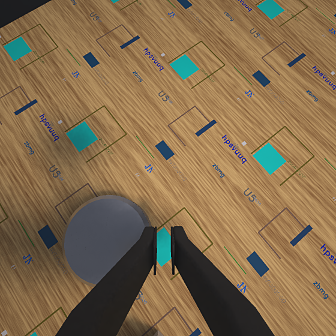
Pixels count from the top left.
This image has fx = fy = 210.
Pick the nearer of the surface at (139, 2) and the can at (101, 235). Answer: the can at (101, 235)
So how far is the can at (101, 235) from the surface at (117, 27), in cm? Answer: ~28.1 cm
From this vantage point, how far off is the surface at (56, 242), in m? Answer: ~0.228 m
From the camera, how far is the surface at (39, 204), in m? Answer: ~0.237 m
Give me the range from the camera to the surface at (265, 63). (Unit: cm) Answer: ~28.3 cm
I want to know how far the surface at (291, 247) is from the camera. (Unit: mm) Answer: ~228 mm
